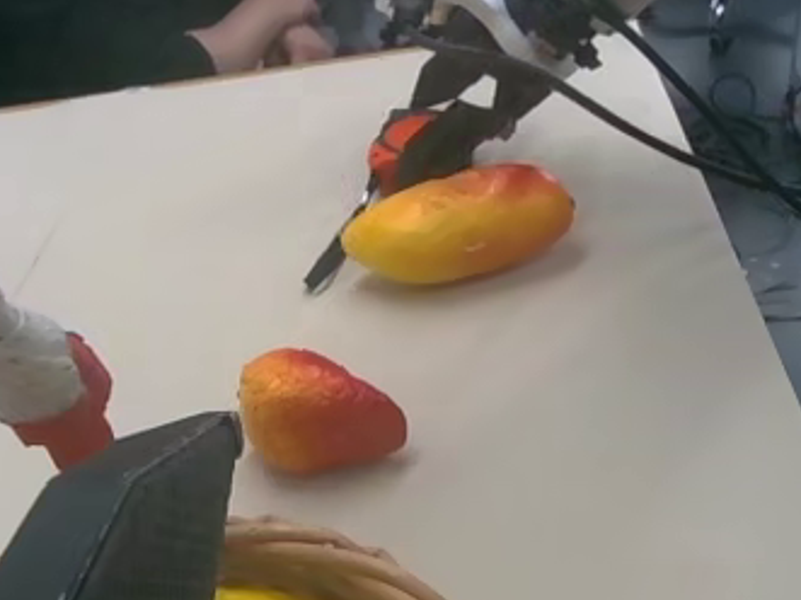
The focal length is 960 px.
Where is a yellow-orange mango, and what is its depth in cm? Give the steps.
Pixel: (482, 221)
Opposite edges: (355, 258), (566, 195)
Apparent size = √((566 − 355)² + (258 − 195)²) = 220 px
Real size ≈ 11.2 cm
Distance = focal length × real size ÷ apparent size = 960 × 11.2 ÷ 220 = 48.9 cm
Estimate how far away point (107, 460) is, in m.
0.082
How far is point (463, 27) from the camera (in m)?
0.511
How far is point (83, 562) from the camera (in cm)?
6.6
